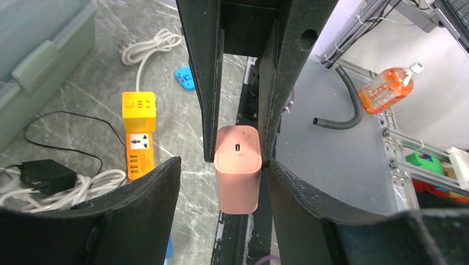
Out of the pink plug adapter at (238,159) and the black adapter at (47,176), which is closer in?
the pink plug adapter
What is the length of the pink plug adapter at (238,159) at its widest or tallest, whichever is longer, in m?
approximately 0.057 metres
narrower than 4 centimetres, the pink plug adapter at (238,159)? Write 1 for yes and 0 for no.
1
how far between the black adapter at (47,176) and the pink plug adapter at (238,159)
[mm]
approximately 376 millimetres
